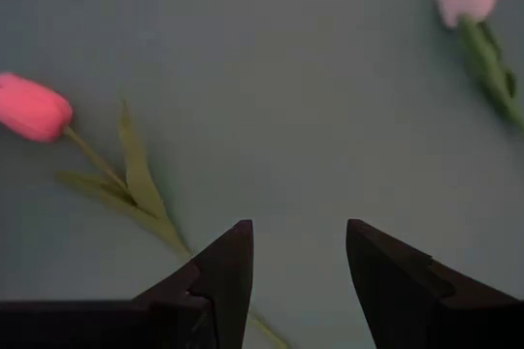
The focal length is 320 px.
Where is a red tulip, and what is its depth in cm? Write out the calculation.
Location: (23, 105)
Endpoints: (8, 128), (37, 83)
Apparent span = √((37 - 8)² + (128 - 83)²) = 54 px
Actual span ≈ 3.2 cm
Depth = focal length · actual span / apparent span = 320 · 3.2 / 54 = 19.0 cm
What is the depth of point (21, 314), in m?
0.035
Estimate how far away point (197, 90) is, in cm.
21.8
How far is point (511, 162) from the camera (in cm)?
26.5
